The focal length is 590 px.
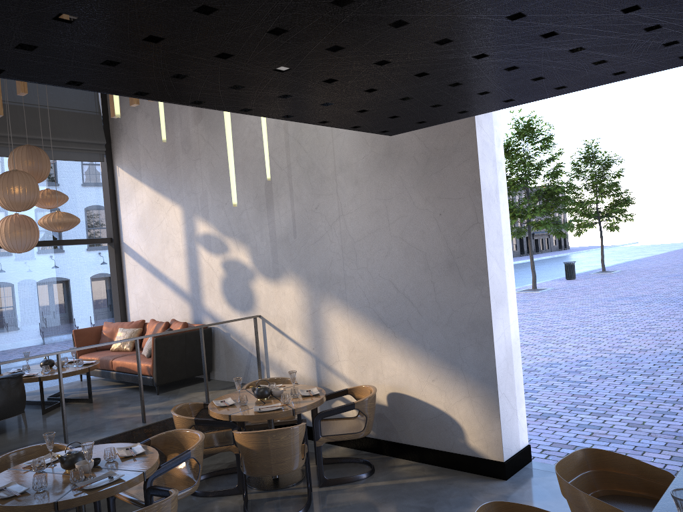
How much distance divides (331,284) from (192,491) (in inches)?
101

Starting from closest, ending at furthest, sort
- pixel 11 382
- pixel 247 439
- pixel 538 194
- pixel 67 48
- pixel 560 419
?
pixel 67 48 < pixel 247 439 < pixel 11 382 < pixel 560 419 < pixel 538 194

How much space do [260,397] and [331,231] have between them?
185 centimetres

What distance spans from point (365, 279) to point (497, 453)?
6.66ft

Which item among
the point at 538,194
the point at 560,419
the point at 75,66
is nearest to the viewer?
the point at 75,66

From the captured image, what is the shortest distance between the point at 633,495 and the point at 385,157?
3.72 meters

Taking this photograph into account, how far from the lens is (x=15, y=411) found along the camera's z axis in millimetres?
5945

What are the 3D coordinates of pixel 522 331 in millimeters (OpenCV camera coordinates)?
(4028, 1669, 13155)

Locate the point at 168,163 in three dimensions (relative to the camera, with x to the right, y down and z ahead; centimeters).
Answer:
(-237, -127, 811)

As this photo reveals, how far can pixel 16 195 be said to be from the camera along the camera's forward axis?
6583mm

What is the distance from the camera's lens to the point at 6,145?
7970 millimetres

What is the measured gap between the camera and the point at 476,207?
508 cm

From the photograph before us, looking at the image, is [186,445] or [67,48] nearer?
[67,48]

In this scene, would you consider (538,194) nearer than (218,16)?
No

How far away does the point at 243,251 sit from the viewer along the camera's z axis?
717cm

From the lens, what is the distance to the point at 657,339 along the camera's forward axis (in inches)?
430

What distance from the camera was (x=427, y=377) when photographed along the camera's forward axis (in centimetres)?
553

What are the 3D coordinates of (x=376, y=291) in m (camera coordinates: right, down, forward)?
(0.35, 0.35, 5.86)

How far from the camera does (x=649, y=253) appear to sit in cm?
4513

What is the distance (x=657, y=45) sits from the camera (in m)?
0.76

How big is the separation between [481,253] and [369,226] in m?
1.24

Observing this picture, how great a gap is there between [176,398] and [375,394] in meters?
2.64
